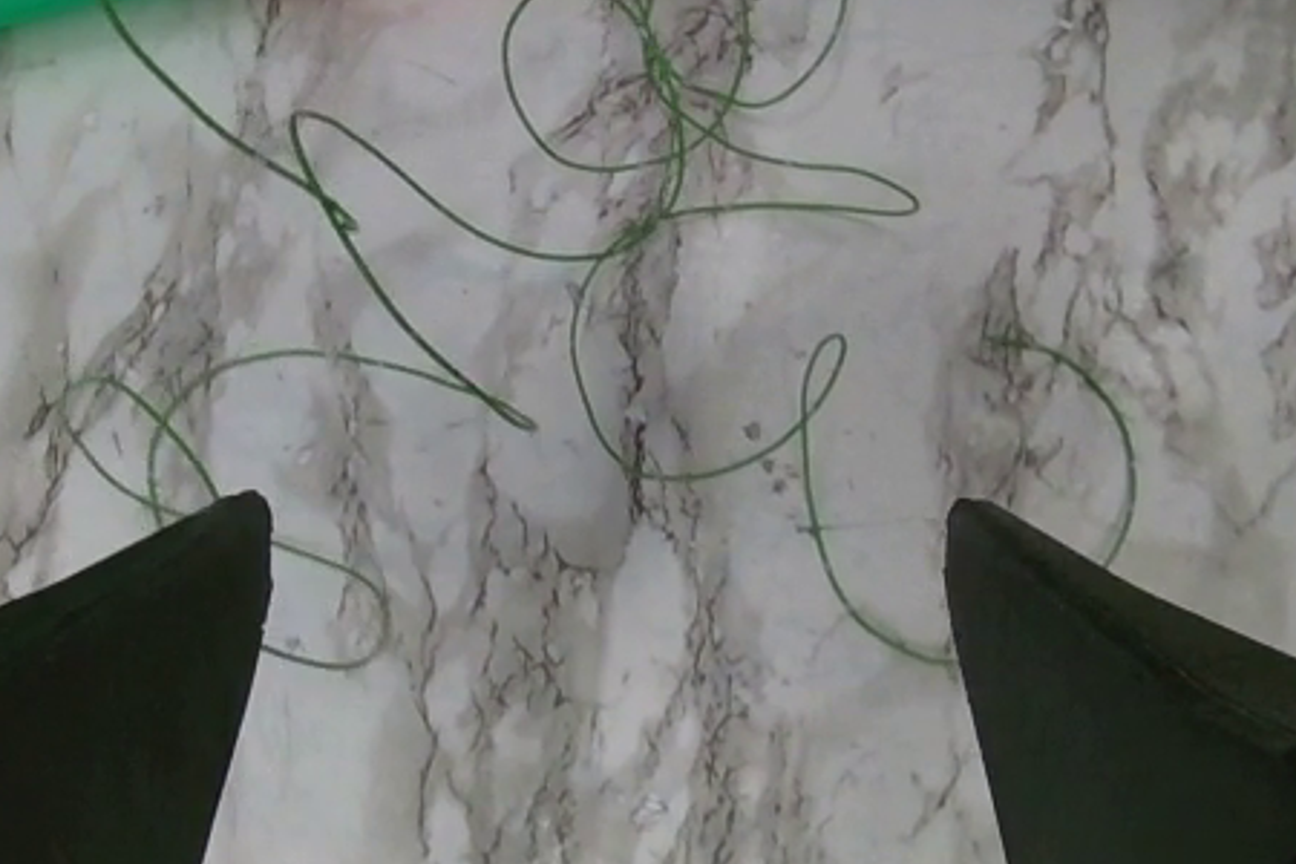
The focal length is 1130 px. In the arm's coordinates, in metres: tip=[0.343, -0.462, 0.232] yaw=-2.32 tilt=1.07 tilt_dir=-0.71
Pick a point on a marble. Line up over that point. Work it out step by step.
Marble: at (626, 813)
Where the gripper would land: (684, 573)
Gap right in the image ≈ -0.018 m
Gap up in the image ≈ -0.073 m
Image right, in the arm's axes = (cos(yaw), sin(yaw)) = (cos(-2.32), sin(-2.32)) = (-0.681, -0.732)
Image up, in the arm's axes = (-sin(yaw), cos(yaw)) = (0.732, -0.681)
Move = gap right × image right + gap up × image up = -0.018 × (-0.681, -0.732) + (-0.073) × (0.732, -0.681) = (-0.041, 0.063) m
New position = tip + move = (0.343, -0.462) + (-0.041, 0.063) = (0.302, -0.399) m
Distance to move = √((-0.041)² + 0.063²) = 0.075 m
Already lined up (within 0.02 m)? 0.075 ≥ 0.02, so no
